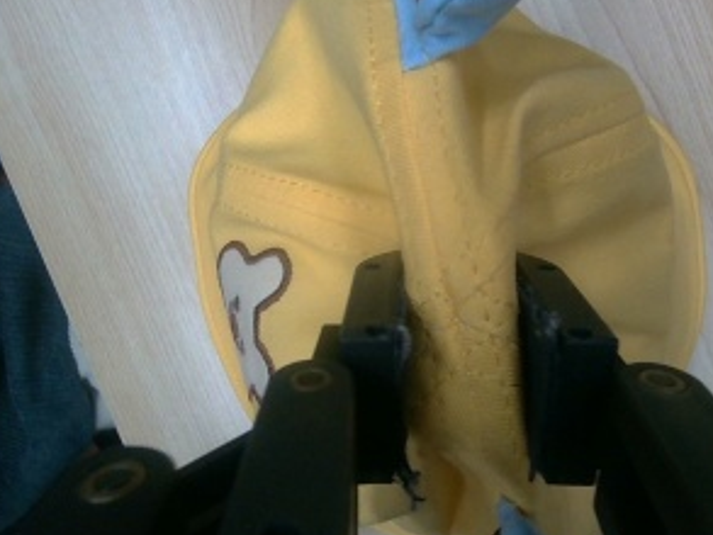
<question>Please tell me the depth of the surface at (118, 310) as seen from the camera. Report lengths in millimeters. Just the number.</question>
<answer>229</answer>
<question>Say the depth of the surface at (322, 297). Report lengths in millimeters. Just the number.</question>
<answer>119</answer>
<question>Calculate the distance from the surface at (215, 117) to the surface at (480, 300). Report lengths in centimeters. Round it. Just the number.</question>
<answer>17</answer>
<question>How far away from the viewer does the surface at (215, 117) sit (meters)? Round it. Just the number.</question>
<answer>0.22</answer>
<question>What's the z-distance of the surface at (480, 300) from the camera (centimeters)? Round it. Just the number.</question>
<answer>8</answer>
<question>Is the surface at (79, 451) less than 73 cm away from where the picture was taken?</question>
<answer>Yes</answer>
